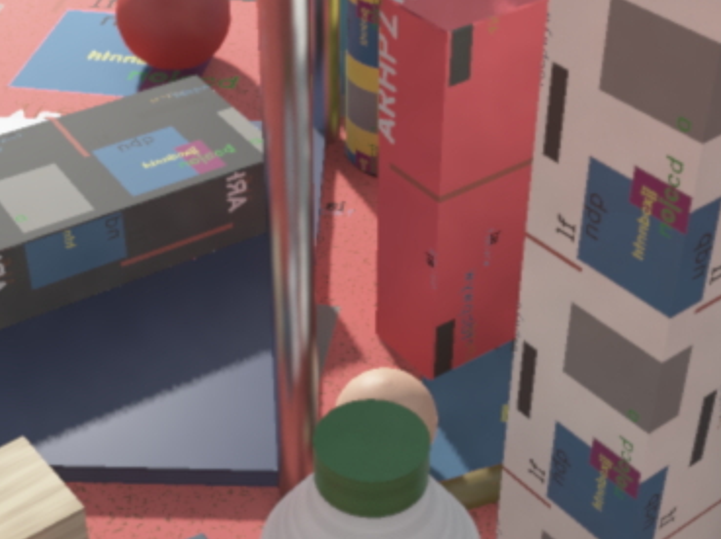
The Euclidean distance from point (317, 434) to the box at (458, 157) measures 183 mm.
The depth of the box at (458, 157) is 493 mm.
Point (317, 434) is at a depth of 337 mm.
